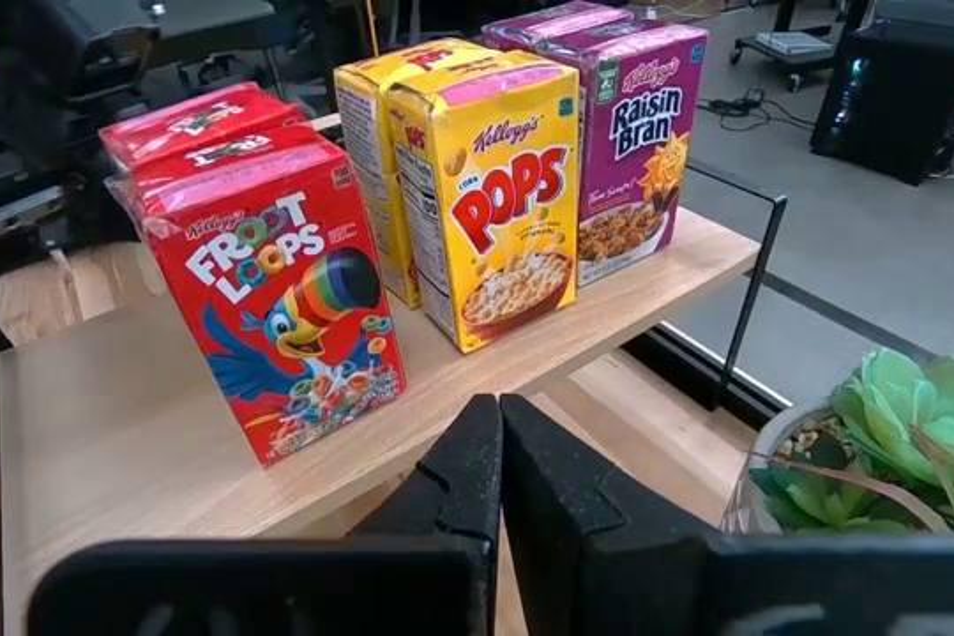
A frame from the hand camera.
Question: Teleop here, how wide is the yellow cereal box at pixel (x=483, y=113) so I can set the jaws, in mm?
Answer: 79 mm

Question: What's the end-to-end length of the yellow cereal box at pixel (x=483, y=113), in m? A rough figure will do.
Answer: 0.13 m

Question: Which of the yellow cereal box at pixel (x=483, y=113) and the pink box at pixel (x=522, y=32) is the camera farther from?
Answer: the pink box

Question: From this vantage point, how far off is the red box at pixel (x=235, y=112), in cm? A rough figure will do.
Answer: 22 cm

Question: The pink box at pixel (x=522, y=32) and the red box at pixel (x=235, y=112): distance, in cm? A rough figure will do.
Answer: 15 cm

